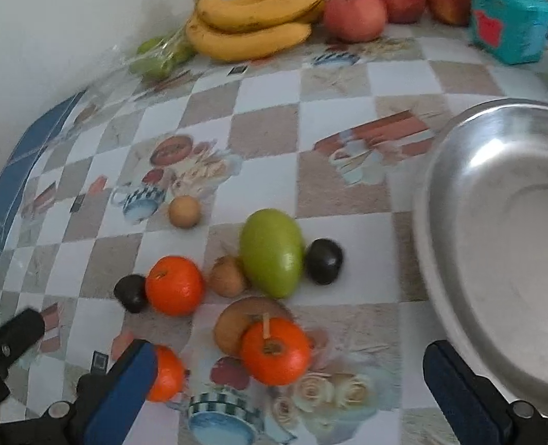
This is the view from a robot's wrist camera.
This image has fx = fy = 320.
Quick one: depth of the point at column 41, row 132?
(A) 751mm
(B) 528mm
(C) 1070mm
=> B
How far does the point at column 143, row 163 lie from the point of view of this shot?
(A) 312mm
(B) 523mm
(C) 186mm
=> A
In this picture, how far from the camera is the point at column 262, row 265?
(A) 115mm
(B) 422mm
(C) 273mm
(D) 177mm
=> D
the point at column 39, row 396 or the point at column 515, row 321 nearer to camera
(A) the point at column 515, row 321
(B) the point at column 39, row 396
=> A
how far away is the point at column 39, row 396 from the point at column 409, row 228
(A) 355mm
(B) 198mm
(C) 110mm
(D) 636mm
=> A
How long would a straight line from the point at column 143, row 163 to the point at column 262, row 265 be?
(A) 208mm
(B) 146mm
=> A
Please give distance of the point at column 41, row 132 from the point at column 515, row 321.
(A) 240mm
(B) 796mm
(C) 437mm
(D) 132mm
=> B
